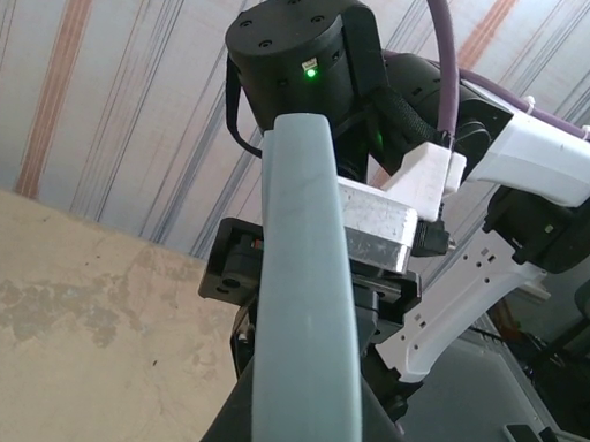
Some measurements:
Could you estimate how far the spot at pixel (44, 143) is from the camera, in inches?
26.9 inches

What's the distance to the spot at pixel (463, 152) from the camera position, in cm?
27.1 centimeters

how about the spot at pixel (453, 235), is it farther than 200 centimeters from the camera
no

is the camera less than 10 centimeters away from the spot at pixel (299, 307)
yes

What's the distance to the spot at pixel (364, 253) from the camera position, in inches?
5.7 inches

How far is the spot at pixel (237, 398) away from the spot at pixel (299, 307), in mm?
18 millimeters

